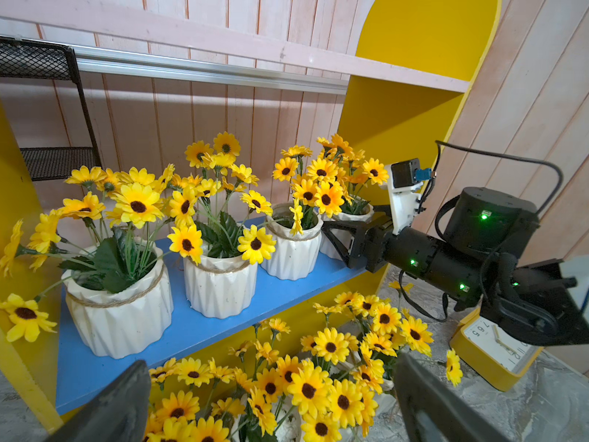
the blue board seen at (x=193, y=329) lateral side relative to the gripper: Left.
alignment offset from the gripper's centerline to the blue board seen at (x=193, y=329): Left by 3.6 inches; down by 5.4 inches.
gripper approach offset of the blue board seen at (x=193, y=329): 5.5 inches.
